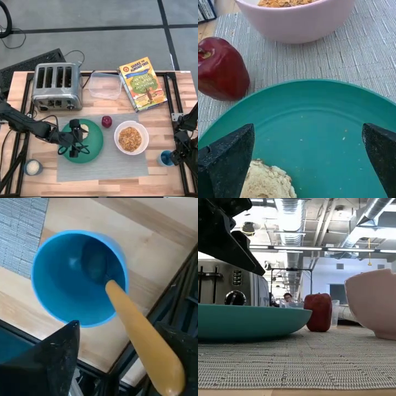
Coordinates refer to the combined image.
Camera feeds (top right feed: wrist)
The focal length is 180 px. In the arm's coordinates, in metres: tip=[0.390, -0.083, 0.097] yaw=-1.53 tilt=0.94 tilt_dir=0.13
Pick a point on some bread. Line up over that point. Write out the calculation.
Bread: pixel (270, 180)
Spot straight below the gripper: (313, 167)
Gap right in the picture ≈ -0.040 m
Gap up in the picture ≈ -0.014 m
Picture right, in the arm's axes = (cos(yaw), sin(yaw)) = (cos(-1.53), sin(-1.53)) = (0.041, -0.999)
Picture up, in the arm's axes = (-sin(yaw), cos(yaw)) = (0.999, 0.041)
Move = gap right × picture right + gap up × picture up = -0.040 × (0.041, -0.999) + (-0.014) × (0.999, 0.041) = (-0.016, 0.039) m
New position = tip + move = (0.390, -0.083) + (-0.016, 0.039) = (0.374, -0.044) m
Distance to move = √((-0.016)² + 0.039²) = 0.042 m
Lined up before moving (within 0.02 m)? 0.042 ≥ 0.02, so no
